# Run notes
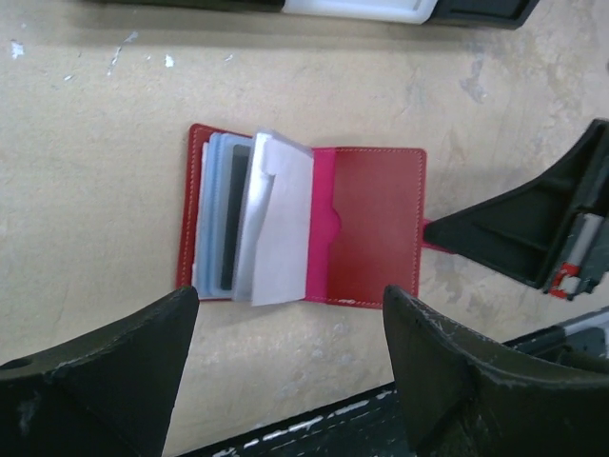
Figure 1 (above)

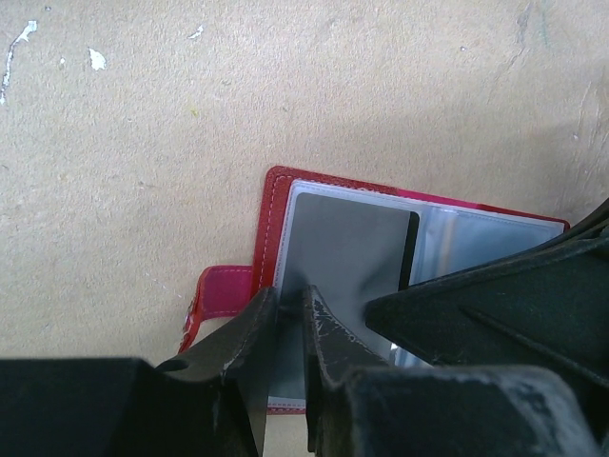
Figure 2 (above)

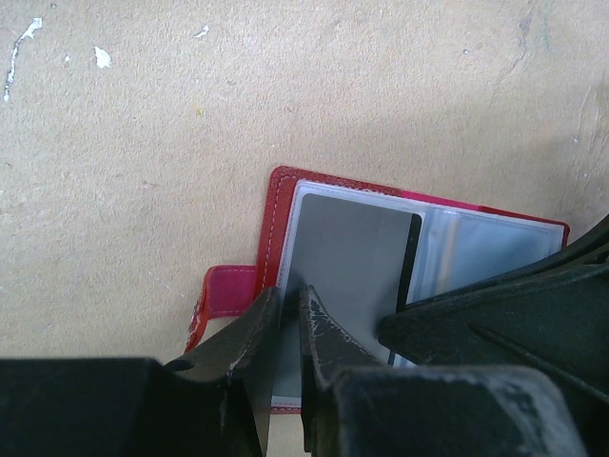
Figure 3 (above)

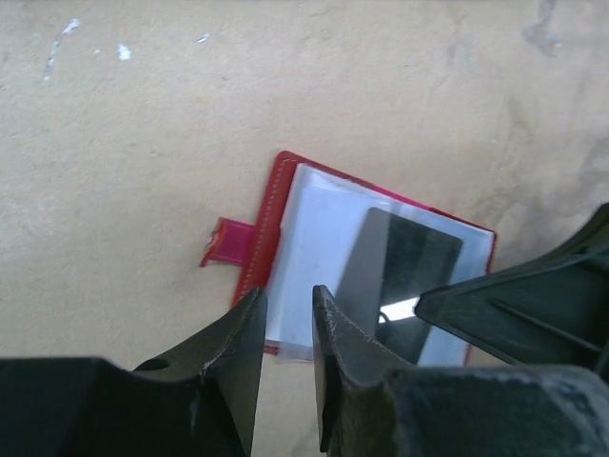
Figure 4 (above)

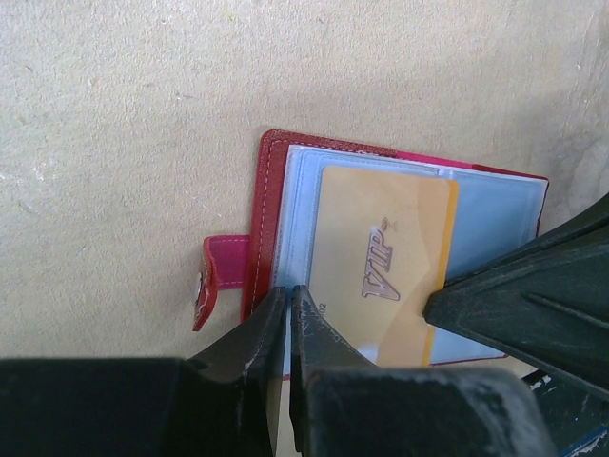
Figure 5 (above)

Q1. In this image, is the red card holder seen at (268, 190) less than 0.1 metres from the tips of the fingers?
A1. yes

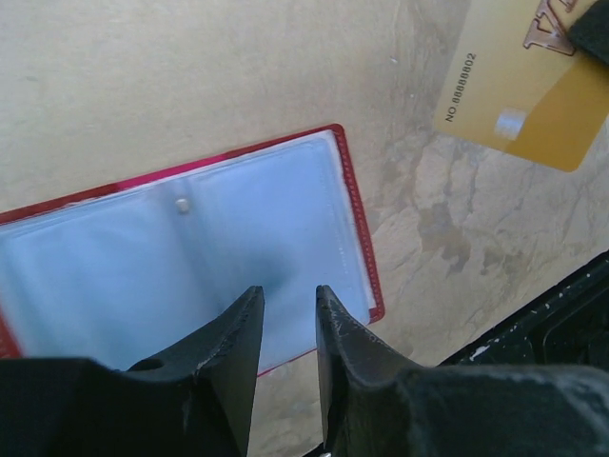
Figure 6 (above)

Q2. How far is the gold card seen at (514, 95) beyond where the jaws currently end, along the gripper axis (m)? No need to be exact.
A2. Estimated 0.03 metres.

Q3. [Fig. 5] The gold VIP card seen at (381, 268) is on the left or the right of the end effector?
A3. I'd say right.

